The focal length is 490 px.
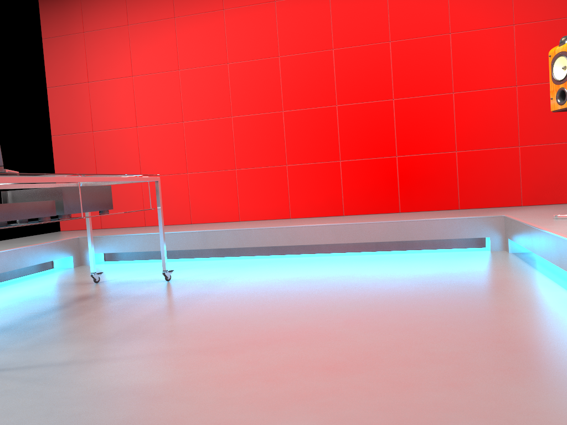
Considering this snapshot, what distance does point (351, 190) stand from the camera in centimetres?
444

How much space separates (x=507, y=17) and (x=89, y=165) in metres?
4.13

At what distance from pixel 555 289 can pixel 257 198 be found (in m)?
2.87

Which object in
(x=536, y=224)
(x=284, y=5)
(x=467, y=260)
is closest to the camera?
(x=536, y=224)

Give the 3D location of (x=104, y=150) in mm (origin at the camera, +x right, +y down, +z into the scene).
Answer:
(-1817, -634, 4997)

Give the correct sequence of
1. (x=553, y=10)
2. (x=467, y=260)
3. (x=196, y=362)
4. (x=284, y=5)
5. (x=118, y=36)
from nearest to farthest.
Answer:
1. (x=196, y=362)
2. (x=467, y=260)
3. (x=553, y=10)
4. (x=284, y=5)
5. (x=118, y=36)

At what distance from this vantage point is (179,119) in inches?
188

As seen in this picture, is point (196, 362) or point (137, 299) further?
point (137, 299)

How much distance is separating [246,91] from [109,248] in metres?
1.89

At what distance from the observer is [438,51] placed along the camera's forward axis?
4192 mm

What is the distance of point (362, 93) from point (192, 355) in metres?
3.25

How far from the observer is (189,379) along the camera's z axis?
1486 millimetres

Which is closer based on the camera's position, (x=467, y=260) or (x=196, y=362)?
(x=196, y=362)

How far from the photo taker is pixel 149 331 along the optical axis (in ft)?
6.71

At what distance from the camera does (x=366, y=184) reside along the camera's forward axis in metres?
4.41

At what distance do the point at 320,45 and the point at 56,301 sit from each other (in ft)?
10.0

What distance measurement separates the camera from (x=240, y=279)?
306cm

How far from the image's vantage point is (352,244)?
388 centimetres

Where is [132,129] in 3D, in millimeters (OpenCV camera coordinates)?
(-1515, -828, 4912)

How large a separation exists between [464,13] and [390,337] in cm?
338

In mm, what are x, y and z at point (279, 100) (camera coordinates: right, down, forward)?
(-38, -1032, 4544)

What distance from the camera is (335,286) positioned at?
2.66 meters

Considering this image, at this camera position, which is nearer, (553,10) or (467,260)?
(467,260)
